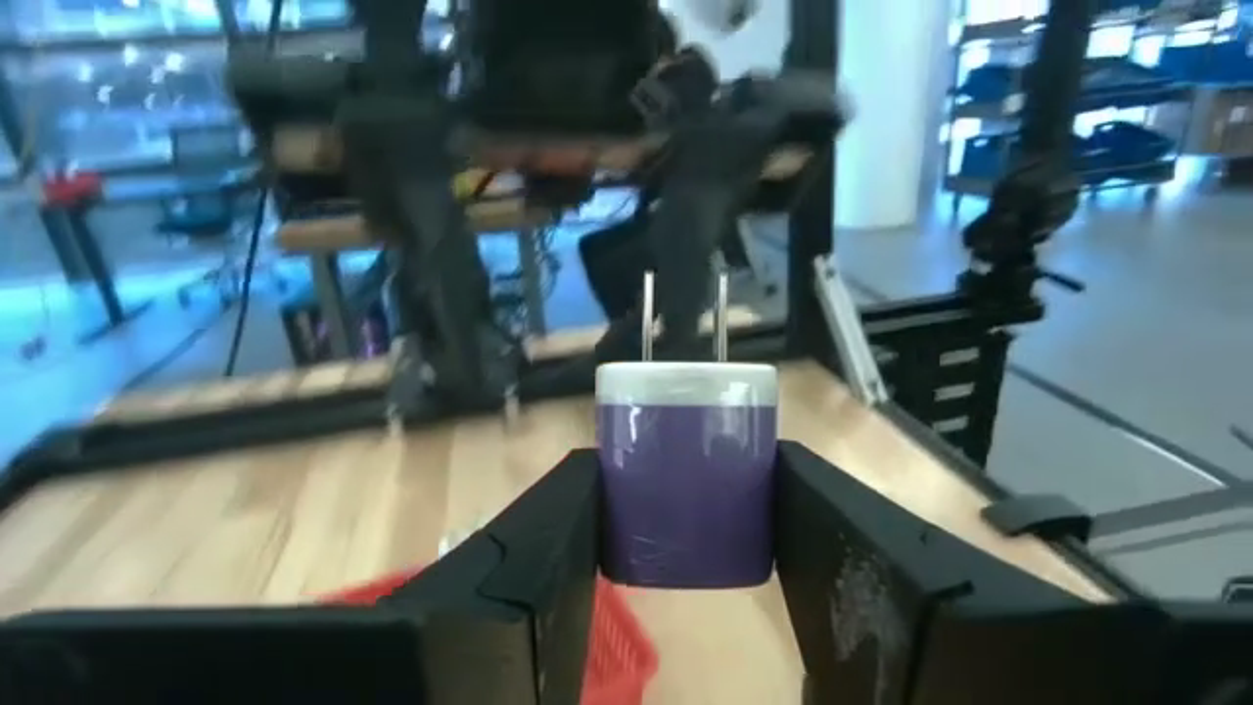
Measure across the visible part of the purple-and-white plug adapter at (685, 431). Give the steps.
True size ≈ 2.8 cm
Edge pixels: (598, 431), (776, 431)
Size in pixels = 776 − 598 = 178 px
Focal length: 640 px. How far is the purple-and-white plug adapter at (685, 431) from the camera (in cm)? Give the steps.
Depth = focal length × true size / size in pixels = 640 × 2.8 / 178 = 10.1 cm
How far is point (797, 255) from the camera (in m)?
0.623
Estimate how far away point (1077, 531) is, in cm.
39.4
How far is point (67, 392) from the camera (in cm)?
291.6
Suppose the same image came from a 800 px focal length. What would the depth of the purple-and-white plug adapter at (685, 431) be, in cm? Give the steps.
Depth = focal length × true size / size in pixels = 800 × 2.8 / 178 = 12.6 cm
